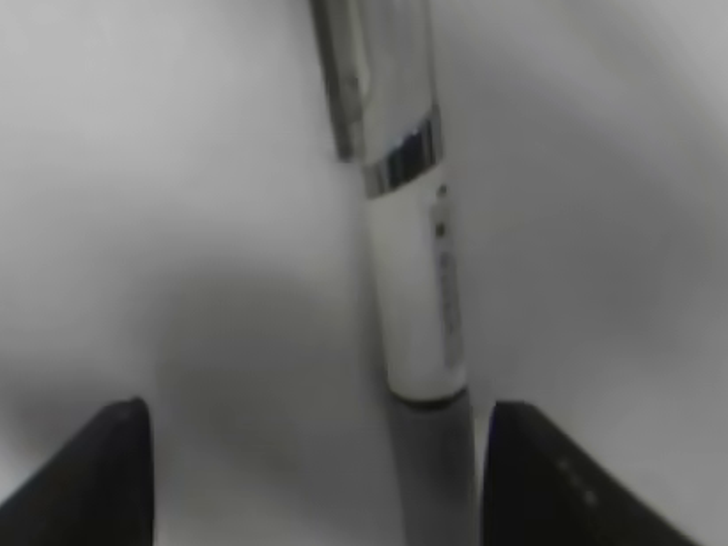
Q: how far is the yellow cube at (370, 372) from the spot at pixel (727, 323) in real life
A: There isn't a yellow cube in this view.
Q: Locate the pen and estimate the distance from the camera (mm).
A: (413, 300), 119 mm
